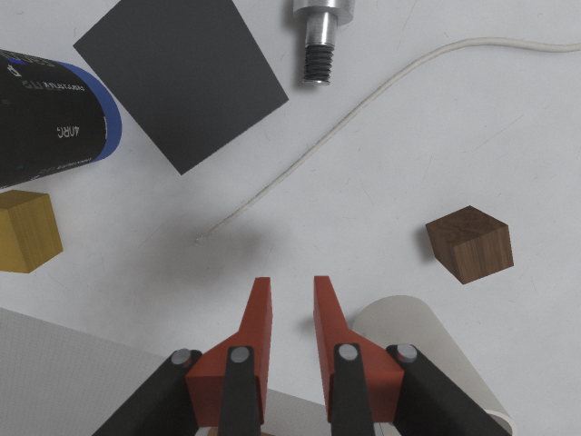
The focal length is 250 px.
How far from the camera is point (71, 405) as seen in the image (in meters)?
1.23

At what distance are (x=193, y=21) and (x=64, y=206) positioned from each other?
0.549 feet

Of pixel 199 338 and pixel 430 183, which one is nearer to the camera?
pixel 430 183

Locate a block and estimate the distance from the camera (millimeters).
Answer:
(26, 231), 160 millimeters

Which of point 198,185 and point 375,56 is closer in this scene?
point 375,56

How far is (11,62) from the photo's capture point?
0.334ft

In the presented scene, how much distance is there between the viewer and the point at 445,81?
0.15 m

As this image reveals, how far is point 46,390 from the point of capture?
1.18 meters

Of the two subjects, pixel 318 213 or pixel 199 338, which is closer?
pixel 318 213

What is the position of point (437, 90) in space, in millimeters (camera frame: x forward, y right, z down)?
(155, 92, -80)

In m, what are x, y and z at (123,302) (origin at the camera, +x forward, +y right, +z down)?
(0.215, -0.144, 0.074)

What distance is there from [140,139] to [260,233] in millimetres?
102

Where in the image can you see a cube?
(183, 73)

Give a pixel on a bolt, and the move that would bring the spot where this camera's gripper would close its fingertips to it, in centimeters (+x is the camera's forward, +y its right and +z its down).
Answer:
[321,34], offset (1.9, 1.5, -12.3)

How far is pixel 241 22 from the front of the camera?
91mm

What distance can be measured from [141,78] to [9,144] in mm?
54

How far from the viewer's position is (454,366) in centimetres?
16.1

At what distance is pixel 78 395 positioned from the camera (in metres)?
1.20

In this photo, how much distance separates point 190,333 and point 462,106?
28.2cm

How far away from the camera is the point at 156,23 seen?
0.296 feet
